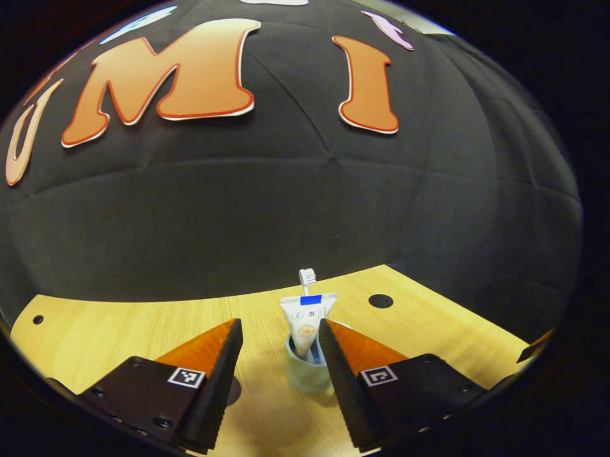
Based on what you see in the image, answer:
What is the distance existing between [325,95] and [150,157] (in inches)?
13.75

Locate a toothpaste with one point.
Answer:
(307, 319)

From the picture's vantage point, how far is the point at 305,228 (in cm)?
42.8

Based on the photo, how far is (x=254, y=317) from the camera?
0.373 meters

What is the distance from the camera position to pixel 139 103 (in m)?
0.188

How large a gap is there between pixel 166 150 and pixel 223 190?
0.131 m

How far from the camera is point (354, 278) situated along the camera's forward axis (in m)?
0.548

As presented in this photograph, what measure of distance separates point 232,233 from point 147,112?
1.018 ft

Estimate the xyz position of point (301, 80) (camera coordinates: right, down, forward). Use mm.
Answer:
(7, -320, 292)

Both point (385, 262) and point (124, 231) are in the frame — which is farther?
point (385, 262)

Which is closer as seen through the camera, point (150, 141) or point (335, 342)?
point (335, 342)

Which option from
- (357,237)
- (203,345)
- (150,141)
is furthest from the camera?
(357,237)

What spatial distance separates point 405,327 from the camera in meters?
0.345

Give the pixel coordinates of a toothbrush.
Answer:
(307, 277)

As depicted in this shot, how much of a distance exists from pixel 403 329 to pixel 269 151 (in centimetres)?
47.5

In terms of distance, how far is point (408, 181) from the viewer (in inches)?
19.81

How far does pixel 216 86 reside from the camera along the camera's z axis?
23.5 centimetres

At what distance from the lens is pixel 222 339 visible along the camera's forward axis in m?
0.101

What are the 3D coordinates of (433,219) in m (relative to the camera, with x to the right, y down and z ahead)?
(0.440, -0.037, 0.596)
